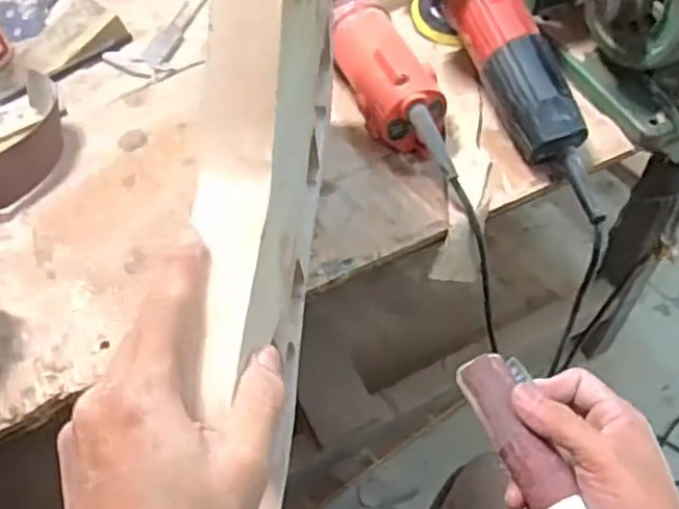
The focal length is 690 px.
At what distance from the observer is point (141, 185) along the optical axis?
0.64 meters

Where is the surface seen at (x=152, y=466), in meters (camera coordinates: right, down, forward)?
(-0.074, 0.084, 0.270)

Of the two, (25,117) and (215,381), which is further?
(25,117)

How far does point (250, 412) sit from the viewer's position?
29.7 cm

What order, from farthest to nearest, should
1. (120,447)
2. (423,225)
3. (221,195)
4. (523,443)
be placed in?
(423,225) → (523,443) → (221,195) → (120,447)

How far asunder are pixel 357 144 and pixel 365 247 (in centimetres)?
11.3

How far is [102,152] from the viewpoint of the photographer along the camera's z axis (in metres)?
0.67

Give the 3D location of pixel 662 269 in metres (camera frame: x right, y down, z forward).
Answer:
(0.639, 0.031, 1.370)

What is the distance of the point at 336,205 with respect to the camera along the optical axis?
614mm

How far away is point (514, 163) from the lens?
63.2cm

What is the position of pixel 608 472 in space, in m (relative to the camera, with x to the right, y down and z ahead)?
(0.155, 0.126, 0.396)

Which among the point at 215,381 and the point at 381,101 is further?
the point at 381,101

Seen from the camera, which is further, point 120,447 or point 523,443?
point 523,443

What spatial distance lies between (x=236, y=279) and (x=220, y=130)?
80 mm

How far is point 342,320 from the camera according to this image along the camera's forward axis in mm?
1322

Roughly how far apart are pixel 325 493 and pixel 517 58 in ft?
2.84

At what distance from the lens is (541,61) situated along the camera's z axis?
602mm

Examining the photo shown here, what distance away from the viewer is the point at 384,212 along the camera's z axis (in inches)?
24.05

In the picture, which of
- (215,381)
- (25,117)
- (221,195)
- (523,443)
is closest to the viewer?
(215,381)

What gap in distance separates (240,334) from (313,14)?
0.19 meters

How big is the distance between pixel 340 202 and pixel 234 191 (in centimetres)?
26.7

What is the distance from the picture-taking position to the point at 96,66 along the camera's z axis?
735 mm

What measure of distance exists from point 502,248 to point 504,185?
849mm
